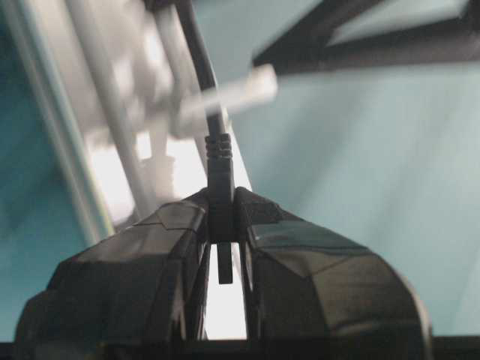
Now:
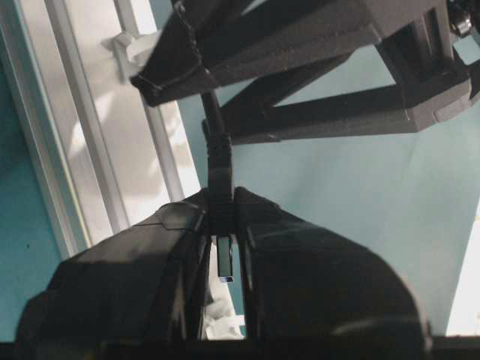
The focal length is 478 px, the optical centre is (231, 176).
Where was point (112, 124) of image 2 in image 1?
[165, 184]
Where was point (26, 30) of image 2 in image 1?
[63, 87]
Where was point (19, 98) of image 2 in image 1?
[62, 159]
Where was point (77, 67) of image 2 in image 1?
[123, 122]
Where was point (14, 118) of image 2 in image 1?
[58, 179]
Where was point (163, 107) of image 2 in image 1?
hidden
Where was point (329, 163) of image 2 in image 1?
[411, 186]
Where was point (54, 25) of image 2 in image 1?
[94, 77]
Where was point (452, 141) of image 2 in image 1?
out of view
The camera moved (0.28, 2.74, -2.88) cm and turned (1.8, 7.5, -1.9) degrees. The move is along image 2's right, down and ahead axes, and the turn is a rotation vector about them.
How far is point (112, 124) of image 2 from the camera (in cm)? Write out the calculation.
Match in image 1: (165, 184)
Lens distortion: small
With the camera's turn undone = (165, 184) rotated by (-1.8, -7.5, 1.9) degrees = (99, 196)
Parallax in y = 196 - 124 = 72 px
Pixels from centre = 196 - 176 = 20 px
Depth = (focal length · move down - pixels from centre · move ahead) / parallax = (478 · 2.74 - 20 · (-2.88)) / 72 = (1309.72 - (-57.6)) / 72 = 1367.32 / 72 = 19.0 cm
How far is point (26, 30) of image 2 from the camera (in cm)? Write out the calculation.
Match in image 1: (63, 87)
Lens distortion: small
With the camera's turn undone = (63, 87) rotated by (-1.8, -7.5, 1.9) degrees = (-7, 91)
Parallax in y = 91 - 30 = 61 px
Pixels from centre = 91 - 176 = -85 px
Depth = (focal length · move down - pixels from centre · move ahead) / parallax = (478 · 2.74 - (-85) · (-2.88)) / 61 = (1309.72 - 244.8) / 61 = 1064.92 / 61 = 17.5 cm
